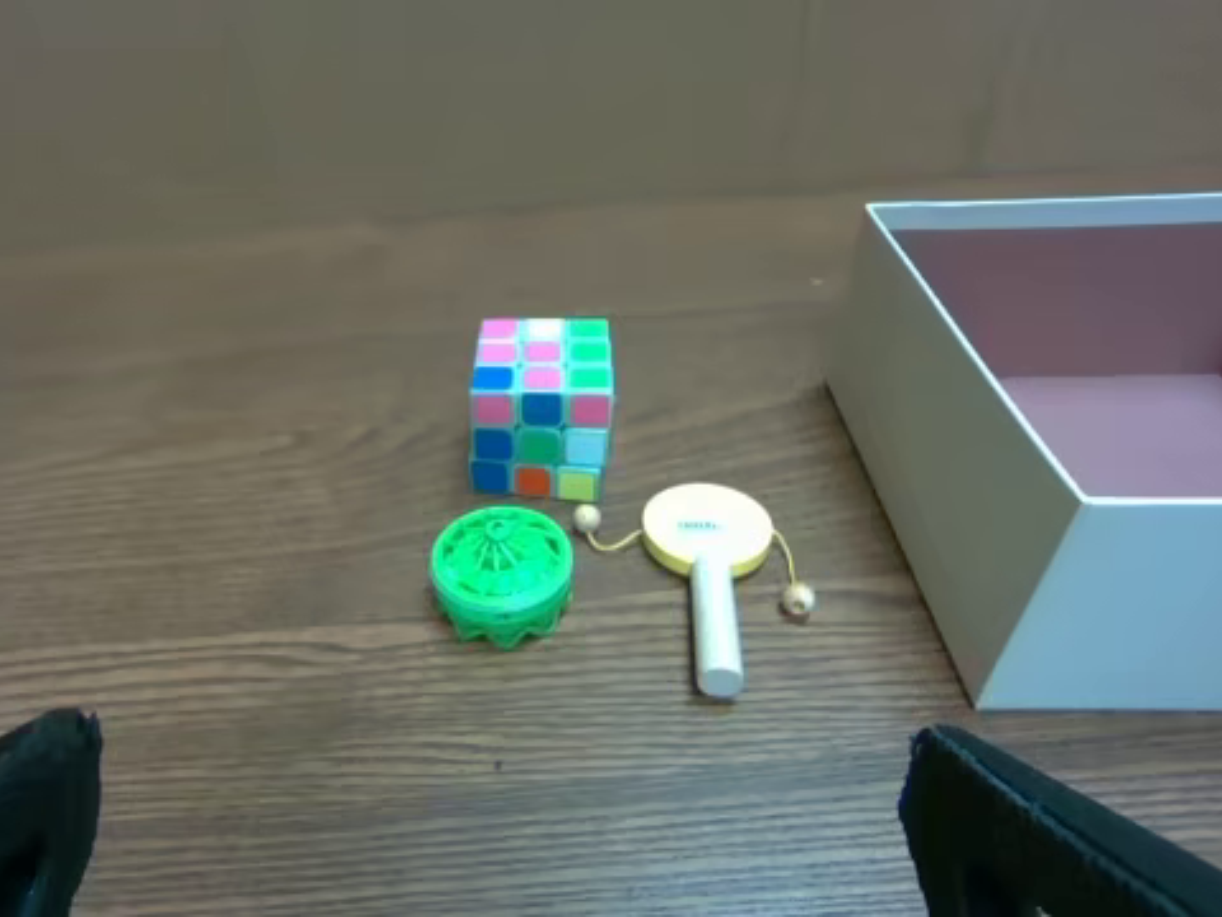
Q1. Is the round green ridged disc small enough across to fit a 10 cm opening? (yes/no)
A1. yes

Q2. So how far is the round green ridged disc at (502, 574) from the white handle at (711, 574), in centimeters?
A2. ~7.7 cm

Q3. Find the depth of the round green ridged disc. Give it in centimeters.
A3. ~29.6 cm

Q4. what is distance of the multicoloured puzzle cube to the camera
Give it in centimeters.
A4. ~32.6 cm

